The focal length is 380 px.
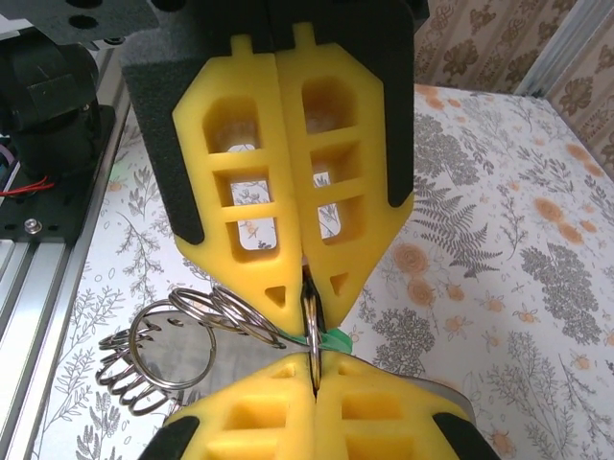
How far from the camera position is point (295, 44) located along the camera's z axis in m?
0.07

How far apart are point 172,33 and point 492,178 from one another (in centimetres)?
53.5

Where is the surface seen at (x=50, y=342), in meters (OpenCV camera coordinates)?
(-0.204, 0.089, 0.292)

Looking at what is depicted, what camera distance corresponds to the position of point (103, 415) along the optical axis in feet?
0.88

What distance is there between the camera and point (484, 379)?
0.34m

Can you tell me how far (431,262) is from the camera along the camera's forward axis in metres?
0.41

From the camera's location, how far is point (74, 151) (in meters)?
0.36

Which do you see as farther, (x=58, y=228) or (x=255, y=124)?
(x=58, y=228)

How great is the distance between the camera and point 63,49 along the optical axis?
0.30 metres

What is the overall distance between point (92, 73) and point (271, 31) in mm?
334

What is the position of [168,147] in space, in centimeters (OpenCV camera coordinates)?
(-2.6, -1.5, 6.8)

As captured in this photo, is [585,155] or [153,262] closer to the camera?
[153,262]

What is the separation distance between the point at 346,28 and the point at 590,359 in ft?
1.45

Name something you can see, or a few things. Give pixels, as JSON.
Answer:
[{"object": "thin steel ring", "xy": [310, 308]}, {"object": "green key", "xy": [329, 340]}]

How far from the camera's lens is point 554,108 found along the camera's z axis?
28.60 inches

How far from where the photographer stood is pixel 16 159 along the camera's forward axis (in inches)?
15.75

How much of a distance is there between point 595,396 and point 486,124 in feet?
1.37

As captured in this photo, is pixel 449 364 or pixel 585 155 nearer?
pixel 449 364
